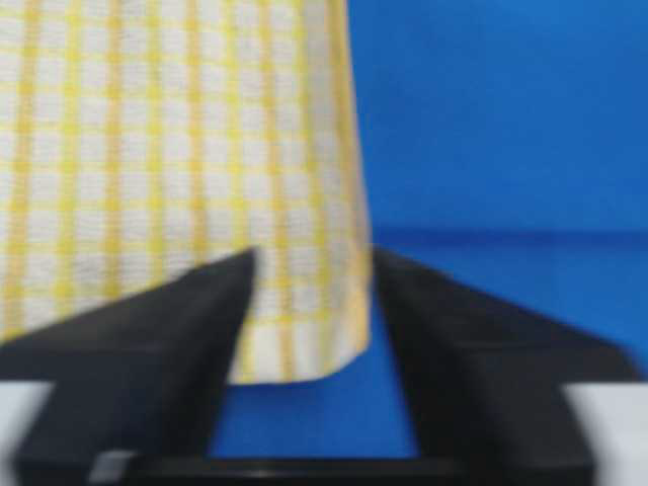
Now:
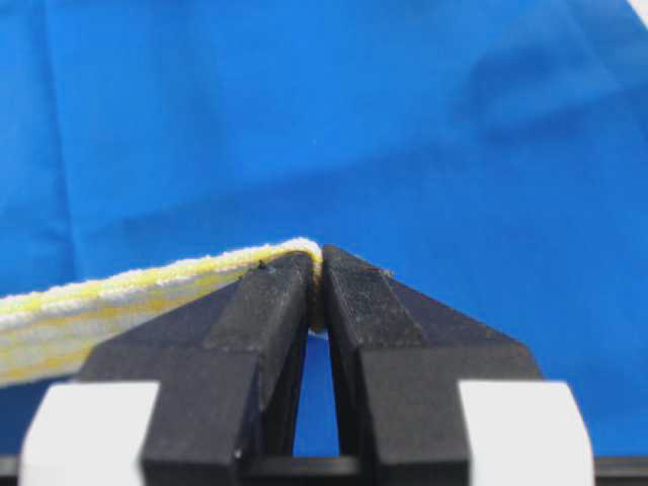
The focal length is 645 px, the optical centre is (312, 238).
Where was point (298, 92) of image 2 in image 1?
out of view
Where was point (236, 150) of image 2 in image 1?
out of view
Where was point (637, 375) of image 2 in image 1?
out of view
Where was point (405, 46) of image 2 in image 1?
out of view
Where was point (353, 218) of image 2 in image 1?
out of view
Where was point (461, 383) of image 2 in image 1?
on the gripper
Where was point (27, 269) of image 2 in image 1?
out of view
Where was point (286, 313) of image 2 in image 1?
on the gripper
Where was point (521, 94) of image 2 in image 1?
out of view
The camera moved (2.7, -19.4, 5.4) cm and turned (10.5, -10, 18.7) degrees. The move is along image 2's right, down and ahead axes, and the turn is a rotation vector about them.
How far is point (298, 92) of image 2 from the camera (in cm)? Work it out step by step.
In image 1: out of view, so can't triangulate
Depth ≈ 29.4 cm
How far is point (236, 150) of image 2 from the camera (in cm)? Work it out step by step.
In image 1: out of view, so can't triangulate
Depth ≈ 28.9 cm
